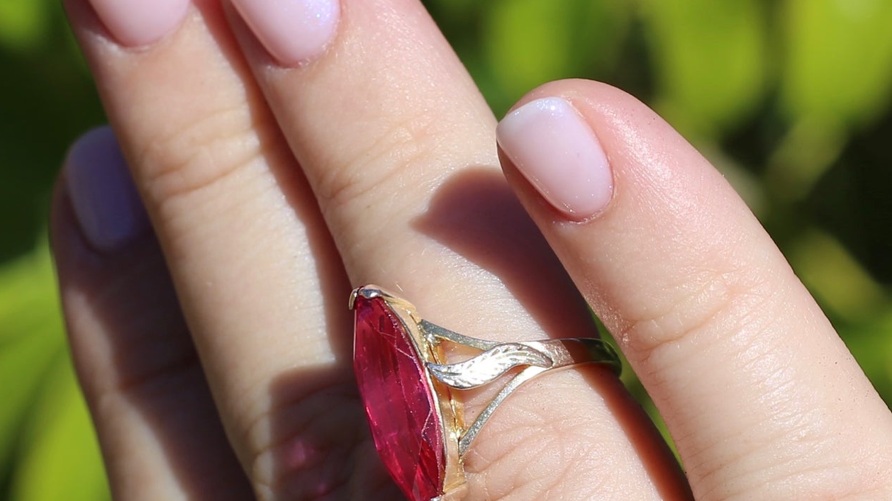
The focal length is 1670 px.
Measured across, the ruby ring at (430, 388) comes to 0.020 meters.
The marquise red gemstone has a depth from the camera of 0.137 meters.
